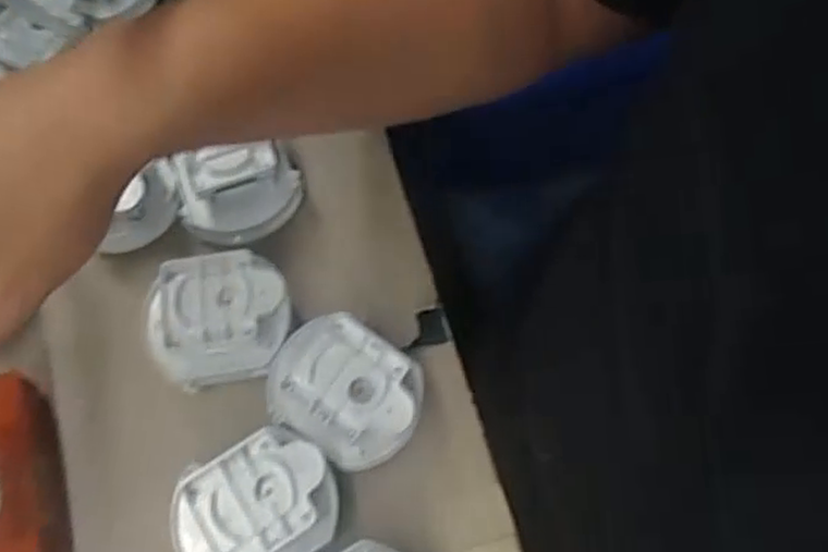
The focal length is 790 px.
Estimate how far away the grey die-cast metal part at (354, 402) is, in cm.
36.4
